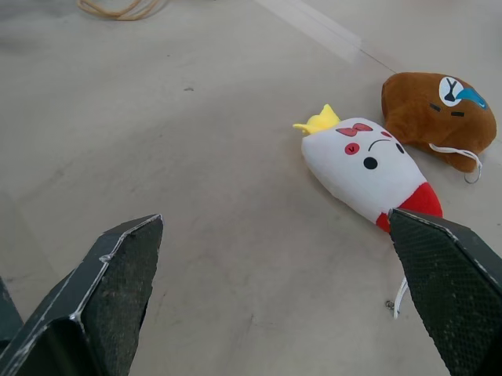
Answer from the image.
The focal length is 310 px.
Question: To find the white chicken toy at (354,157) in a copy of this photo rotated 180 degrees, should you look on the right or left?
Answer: left

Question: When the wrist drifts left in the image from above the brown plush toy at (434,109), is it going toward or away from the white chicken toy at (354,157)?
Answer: toward

